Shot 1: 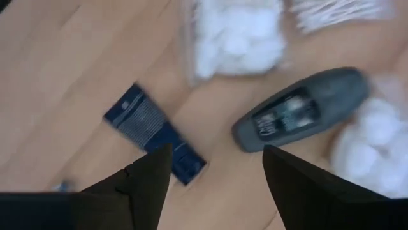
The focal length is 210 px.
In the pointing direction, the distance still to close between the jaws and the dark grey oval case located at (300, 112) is 5.6 centimetres.
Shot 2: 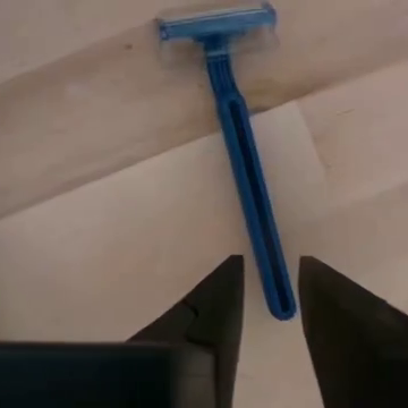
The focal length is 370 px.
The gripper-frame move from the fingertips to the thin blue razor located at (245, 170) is 1.0 centimetres to the left, 2.1 centimetres up and 3.4 centimetres forward.
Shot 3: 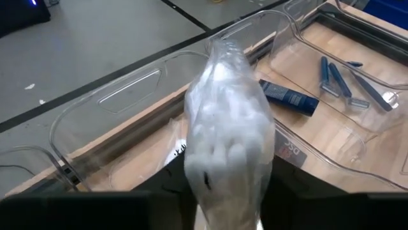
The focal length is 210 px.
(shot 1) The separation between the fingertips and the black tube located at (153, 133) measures 8.7 centimetres.
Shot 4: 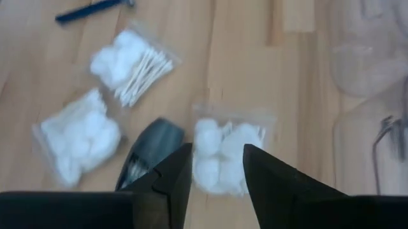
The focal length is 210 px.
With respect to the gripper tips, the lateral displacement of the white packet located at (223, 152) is 1.2 centimetres to the right.
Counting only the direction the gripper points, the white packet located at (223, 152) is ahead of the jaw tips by 9.3 centimetres.
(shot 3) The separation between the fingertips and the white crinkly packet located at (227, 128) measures 4.5 centimetres.
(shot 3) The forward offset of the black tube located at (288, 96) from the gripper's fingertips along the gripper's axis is 21.9 centimetres.
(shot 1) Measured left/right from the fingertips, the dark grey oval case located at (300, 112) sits 6.6 centimetres to the right.
